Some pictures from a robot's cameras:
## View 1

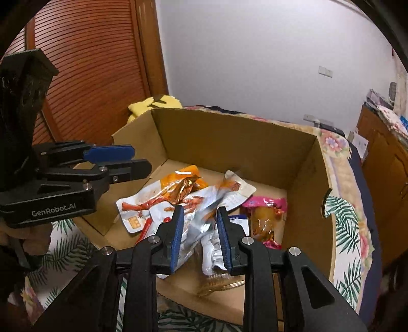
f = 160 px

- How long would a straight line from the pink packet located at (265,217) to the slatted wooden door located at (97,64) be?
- ~96.3 centimeters
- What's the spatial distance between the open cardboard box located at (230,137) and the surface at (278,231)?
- ~17.1 centimeters
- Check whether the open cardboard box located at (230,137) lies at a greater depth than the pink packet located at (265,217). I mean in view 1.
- Yes.
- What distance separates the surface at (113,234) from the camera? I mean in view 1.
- Around 22.5 centimeters.
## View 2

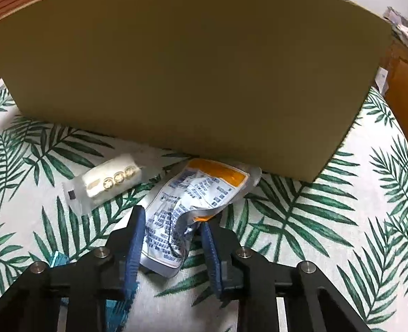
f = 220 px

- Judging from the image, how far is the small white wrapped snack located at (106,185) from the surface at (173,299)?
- Roughly 8.1 centimeters.
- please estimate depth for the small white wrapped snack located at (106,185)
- 12.7 centimeters, roughly.
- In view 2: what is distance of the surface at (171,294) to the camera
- 10.4 centimeters, roughly.
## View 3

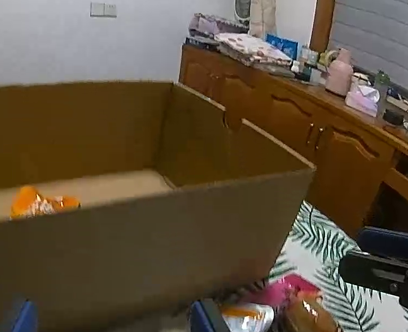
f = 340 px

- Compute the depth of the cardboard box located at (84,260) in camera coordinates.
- It's 16.7 centimeters away.
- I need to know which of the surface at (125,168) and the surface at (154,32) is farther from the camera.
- The more distant is the surface at (154,32).
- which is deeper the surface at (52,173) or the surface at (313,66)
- The surface at (313,66) is further.
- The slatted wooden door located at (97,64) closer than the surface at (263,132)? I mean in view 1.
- No.
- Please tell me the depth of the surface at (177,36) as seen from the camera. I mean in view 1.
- Its depth is about 136.1 centimeters.
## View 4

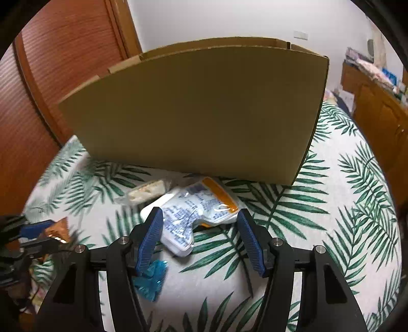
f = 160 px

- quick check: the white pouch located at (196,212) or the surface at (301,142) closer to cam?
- The surface at (301,142), I think.
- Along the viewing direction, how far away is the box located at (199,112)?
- Depth: 10.6 centimeters.
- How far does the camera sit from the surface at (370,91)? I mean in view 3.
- 143.0 centimeters.
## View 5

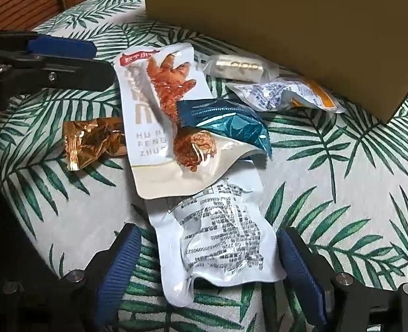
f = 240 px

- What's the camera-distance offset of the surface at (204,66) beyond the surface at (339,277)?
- Close to 13.2 centimeters.
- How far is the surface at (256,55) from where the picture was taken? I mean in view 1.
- It's 126.3 centimeters away.
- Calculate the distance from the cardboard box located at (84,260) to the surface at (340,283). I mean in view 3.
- Just about 29.2 centimeters.
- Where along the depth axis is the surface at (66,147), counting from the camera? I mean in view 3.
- That's 37.2 centimeters.
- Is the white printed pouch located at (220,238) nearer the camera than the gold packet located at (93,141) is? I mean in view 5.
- Yes.
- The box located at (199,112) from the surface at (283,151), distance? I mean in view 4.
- Around 7.0 centimeters.
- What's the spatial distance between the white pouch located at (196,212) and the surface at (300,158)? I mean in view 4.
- That's roughly 9.7 centimeters.
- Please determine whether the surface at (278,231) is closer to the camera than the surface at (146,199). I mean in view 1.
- Yes.
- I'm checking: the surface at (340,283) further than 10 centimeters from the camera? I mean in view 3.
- Yes.
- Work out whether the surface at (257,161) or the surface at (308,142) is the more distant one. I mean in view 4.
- The surface at (257,161) is more distant.
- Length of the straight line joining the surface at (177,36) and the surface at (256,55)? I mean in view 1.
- 94.7 centimeters or so.
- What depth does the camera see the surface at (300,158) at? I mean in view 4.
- Around 10.8 centimeters.
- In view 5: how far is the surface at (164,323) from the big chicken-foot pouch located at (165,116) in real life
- ~11.6 centimeters
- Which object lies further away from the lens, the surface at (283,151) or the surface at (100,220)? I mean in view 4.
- The surface at (100,220) is more distant.
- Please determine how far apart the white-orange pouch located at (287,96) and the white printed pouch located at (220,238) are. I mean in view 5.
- Estimated: 10.8 centimeters.
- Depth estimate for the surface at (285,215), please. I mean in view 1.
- Somewhere near 22.5 centimeters.
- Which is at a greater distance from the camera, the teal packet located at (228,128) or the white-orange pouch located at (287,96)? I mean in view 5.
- The white-orange pouch is more distant.
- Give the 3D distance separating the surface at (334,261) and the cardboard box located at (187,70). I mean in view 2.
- Straight line: 14.8 centimeters.
